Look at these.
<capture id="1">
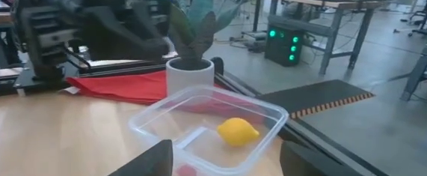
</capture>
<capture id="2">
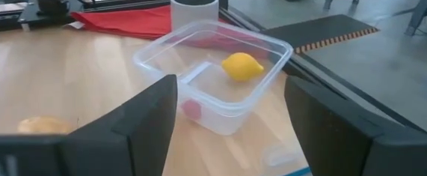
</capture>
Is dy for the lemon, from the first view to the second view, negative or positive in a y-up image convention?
positive
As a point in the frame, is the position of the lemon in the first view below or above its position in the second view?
below
